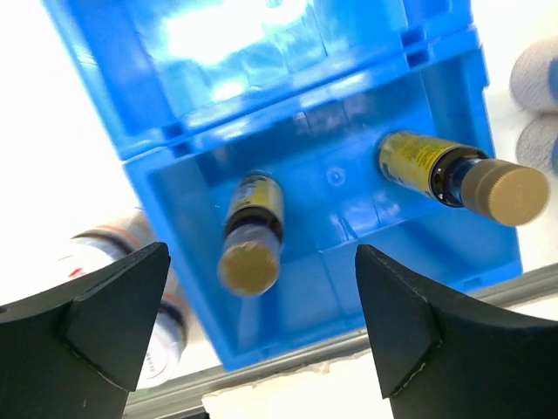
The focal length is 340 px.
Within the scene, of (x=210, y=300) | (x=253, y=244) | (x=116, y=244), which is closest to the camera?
(x=253, y=244)

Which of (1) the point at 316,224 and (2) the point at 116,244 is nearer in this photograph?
(2) the point at 116,244

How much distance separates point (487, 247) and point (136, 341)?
0.227m

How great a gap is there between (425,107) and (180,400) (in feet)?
1.266

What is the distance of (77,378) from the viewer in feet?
0.277

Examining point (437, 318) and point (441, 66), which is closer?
point (437, 318)

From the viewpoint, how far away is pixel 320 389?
1.196 feet

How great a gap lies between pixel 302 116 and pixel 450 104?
0.115 meters

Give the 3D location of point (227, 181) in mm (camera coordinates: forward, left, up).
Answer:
(305, 40, 28)

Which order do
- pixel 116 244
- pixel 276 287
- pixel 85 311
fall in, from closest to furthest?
pixel 85 311 < pixel 116 244 < pixel 276 287

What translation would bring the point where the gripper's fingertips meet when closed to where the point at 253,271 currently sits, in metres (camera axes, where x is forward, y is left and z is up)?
(0.012, 0.004, -0.011)

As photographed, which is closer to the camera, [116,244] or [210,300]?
[210,300]

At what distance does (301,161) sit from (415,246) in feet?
0.384

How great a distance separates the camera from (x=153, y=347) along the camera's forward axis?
0.799 ft

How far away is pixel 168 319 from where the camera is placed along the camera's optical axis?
0.251 m

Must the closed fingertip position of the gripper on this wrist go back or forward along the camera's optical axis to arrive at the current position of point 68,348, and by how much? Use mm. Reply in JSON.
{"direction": "back", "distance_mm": 69}

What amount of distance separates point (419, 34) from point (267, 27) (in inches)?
5.38

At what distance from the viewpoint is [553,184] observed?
309 millimetres

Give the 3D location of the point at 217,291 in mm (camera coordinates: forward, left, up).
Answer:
(237, 38, -55)

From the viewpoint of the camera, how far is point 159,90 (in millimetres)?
271

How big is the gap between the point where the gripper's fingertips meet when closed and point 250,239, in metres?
0.015

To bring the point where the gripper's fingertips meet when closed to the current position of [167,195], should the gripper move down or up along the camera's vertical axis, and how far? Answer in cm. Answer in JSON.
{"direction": "up", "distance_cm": 2.7}

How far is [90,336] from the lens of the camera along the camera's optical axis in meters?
0.090

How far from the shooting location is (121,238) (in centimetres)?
25.0

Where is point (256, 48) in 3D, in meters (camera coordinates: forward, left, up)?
(0.275, 0.013, 0.132)

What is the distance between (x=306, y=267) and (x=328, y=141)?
4.42 inches

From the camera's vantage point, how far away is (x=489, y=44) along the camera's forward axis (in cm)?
27.7
